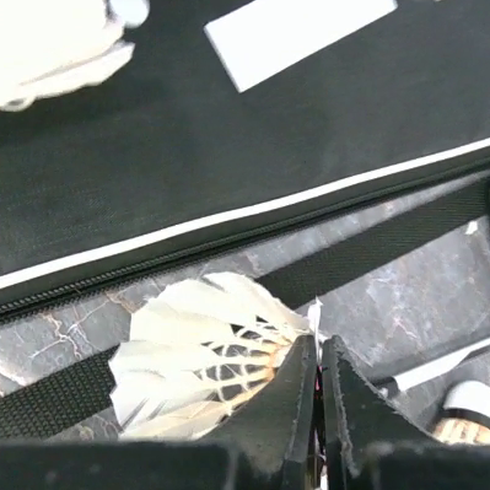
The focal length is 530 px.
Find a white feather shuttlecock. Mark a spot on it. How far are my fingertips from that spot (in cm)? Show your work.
Where the fingertips would meet: pixel (319, 345), depth ≈ 15.0 cm
White feather shuttlecock: pixel (214, 333), depth ≈ 14.8 cm
Ahead = object depth - fingertip depth = 14.8 - 15.0 = -0.2 cm
Right of the fingertips ≈ -2.9 cm
Down from the fingertips ≈ -0.3 cm
Straight-line distance = √(ahead² + right² + down²) = √((-0.2)² + (-2.9)² + (-0.3)²) = 2.9 cm
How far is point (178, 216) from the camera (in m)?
0.182
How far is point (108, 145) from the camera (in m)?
0.170
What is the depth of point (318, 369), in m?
0.117
